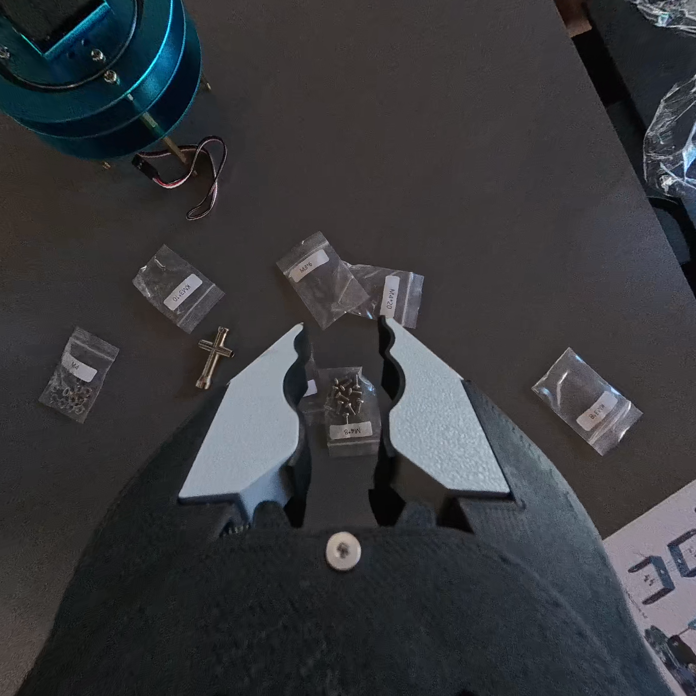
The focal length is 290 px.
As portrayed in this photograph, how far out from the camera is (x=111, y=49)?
151 mm

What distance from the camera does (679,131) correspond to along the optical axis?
20.8 cm

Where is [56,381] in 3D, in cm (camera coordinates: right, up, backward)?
(-21.9, -2.5, -21.9)

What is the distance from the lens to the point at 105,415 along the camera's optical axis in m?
0.216

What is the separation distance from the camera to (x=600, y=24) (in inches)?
8.51

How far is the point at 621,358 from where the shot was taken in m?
0.203

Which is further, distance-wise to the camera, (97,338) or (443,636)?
(97,338)

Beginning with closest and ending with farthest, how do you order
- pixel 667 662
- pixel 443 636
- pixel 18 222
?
pixel 443 636 → pixel 667 662 → pixel 18 222

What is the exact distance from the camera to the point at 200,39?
0.230 meters

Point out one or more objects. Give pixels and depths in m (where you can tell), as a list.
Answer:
- printed sheet [663, 587]: 0.190 m
- looped wire [199, 177]
- metal cross-shaped wrench [214, 356]: 0.209 m

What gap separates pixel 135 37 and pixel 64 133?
0.063 meters

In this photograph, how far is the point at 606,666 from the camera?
0.128 ft

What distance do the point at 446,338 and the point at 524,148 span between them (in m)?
0.151

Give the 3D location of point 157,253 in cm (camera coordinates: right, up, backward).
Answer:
(-14.5, 7.2, -22.2)

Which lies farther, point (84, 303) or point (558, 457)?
point (84, 303)

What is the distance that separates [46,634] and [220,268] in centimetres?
28.8

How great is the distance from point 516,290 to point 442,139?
0.408 ft

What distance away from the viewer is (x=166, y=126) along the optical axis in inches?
6.89
